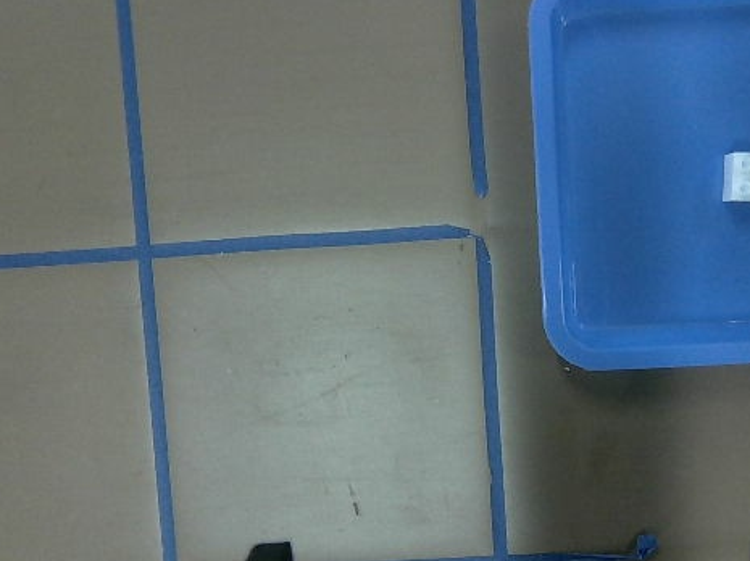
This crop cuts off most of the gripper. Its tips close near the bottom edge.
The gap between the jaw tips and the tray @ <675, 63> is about 43 cm.
